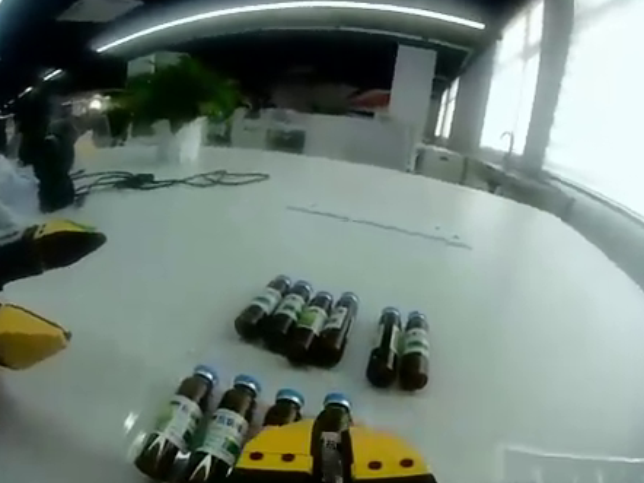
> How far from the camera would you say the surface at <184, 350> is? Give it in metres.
Approx. 0.18m
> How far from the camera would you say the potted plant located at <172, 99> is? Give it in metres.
Approx. 0.69m
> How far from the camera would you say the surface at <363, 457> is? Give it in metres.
Approx. 0.08m
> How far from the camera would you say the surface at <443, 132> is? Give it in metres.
Approx. 4.32m
